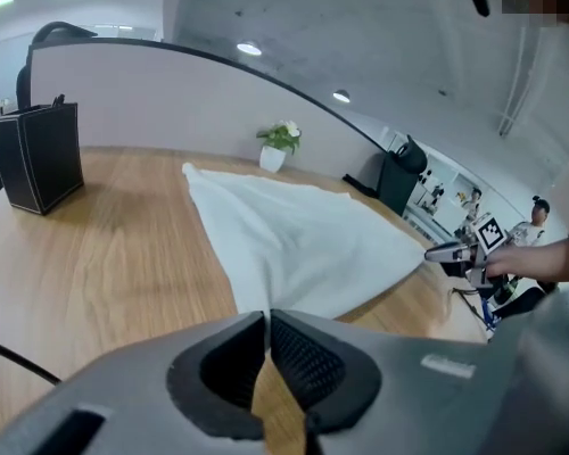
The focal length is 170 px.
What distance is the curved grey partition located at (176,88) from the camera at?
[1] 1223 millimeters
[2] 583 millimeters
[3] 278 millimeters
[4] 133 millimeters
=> [3] 278 millimeters
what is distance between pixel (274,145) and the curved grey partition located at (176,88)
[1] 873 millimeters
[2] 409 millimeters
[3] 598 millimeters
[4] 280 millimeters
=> [4] 280 millimeters
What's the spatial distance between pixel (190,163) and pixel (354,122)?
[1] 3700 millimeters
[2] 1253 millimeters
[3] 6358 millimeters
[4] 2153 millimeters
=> [3] 6358 millimeters
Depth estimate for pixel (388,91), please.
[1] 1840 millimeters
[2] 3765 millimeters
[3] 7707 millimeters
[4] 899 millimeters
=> [2] 3765 millimeters
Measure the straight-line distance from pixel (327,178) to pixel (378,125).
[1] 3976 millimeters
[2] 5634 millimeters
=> [2] 5634 millimeters
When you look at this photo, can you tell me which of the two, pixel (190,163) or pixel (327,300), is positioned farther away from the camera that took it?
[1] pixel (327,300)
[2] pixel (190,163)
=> [2] pixel (190,163)
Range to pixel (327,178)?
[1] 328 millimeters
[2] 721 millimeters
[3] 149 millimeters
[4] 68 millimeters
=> [2] 721 millimeters
